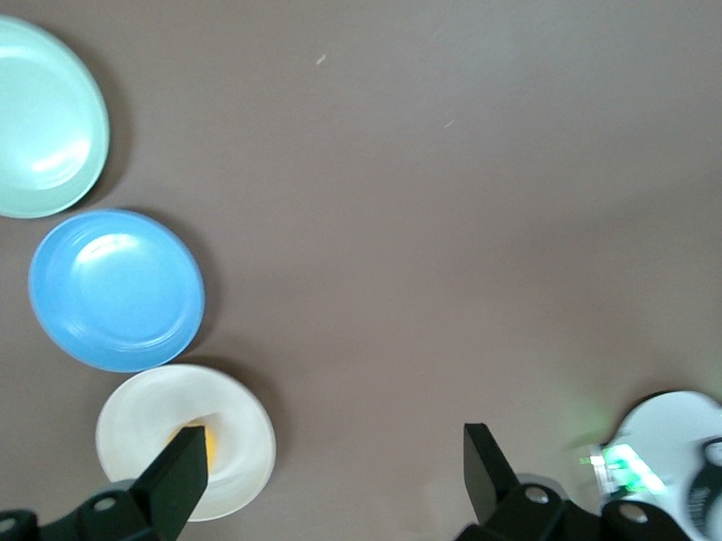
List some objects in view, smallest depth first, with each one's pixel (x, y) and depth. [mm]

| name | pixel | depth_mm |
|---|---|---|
| mint green plate | [54, 129] | 479 |
| blue plate | [117, 291] | 528 |
| white plate | [149, 408] | 564 |

